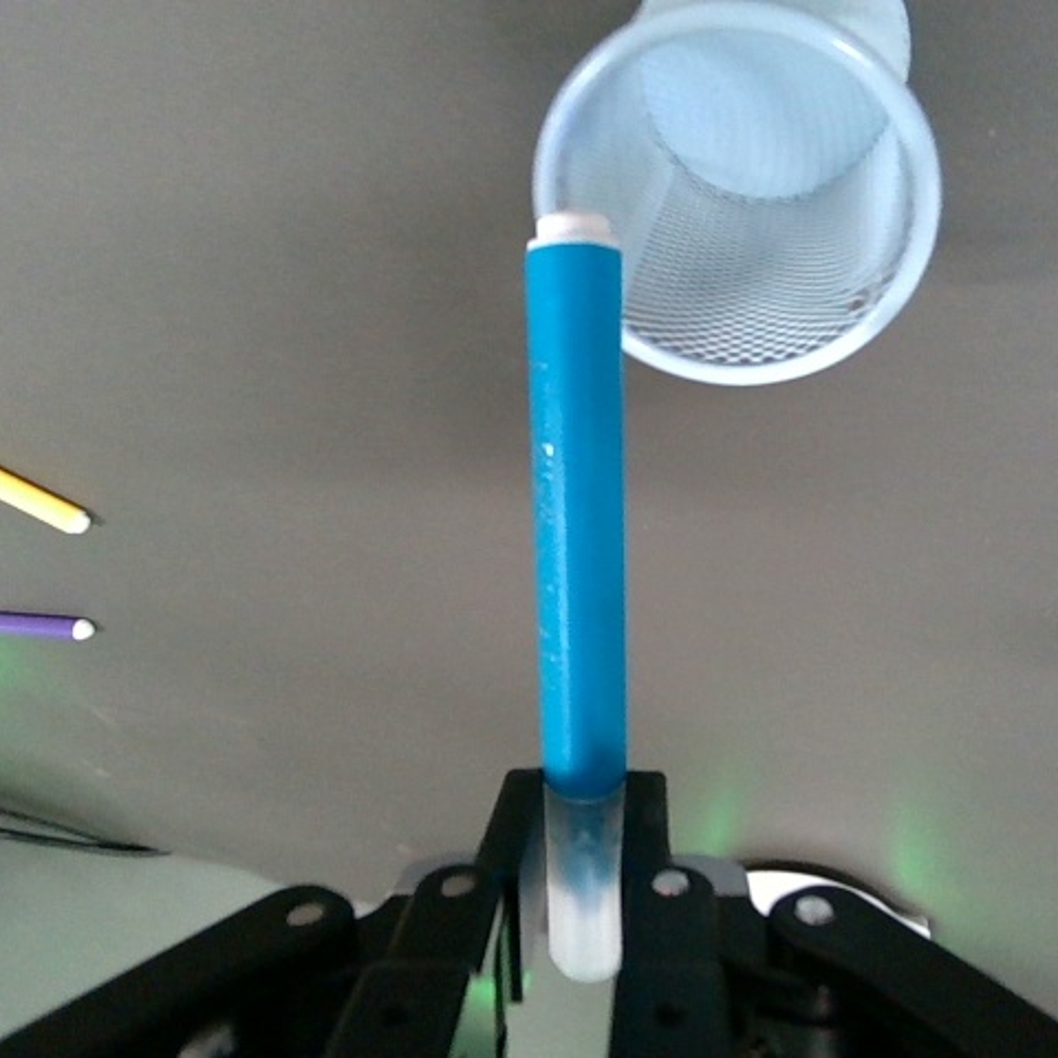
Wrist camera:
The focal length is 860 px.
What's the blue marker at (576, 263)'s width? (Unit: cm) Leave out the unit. 1.4
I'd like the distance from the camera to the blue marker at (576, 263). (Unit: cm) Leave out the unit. 12.7
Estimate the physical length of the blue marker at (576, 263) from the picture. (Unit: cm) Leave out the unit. 13.1
